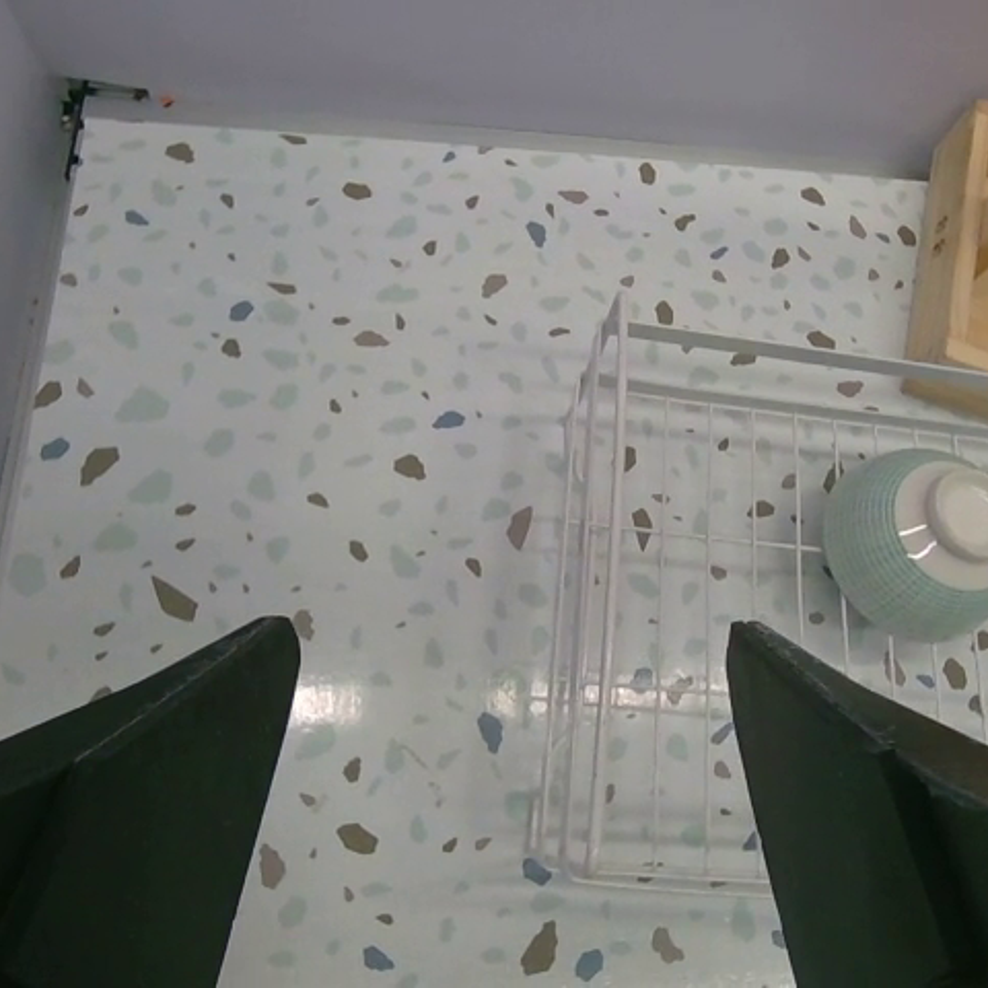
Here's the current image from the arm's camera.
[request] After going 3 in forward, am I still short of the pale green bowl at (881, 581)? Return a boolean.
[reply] True
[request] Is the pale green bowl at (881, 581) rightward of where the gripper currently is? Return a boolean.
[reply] True
